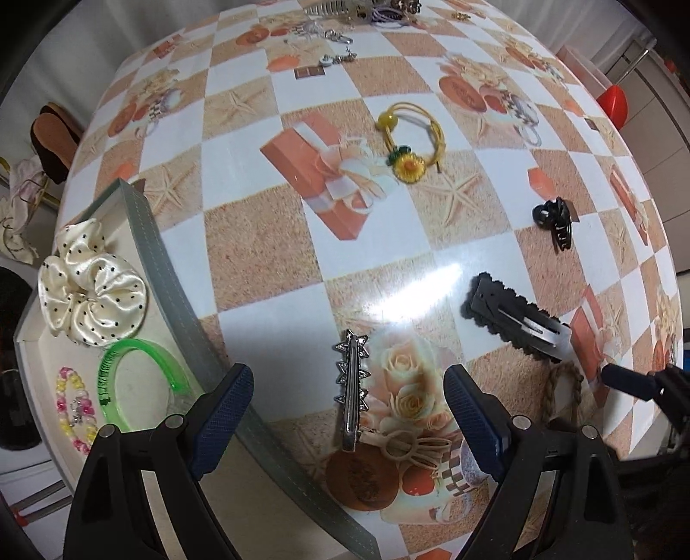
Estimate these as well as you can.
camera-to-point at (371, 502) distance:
124 mm
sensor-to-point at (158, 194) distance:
150 mm
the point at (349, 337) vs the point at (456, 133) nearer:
the point at (349, 337)
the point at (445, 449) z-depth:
130 mm
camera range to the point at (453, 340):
140 mm
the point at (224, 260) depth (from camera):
144 mm
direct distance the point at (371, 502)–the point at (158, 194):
253 mm
